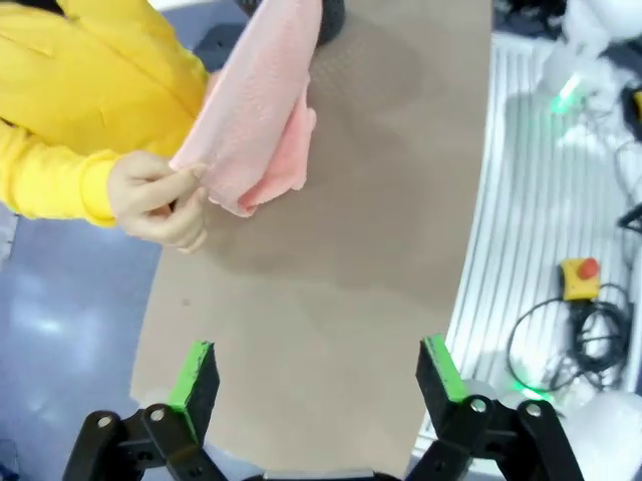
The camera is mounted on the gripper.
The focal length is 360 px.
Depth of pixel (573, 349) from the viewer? 60.0 centimeters or so.
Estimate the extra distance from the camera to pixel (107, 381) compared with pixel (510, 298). by 109.8 centimeters
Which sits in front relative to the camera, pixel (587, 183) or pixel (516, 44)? Pixel (587, 183) is nearer.
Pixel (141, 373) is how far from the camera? It's roughly 70.3 centimeters from the lens.
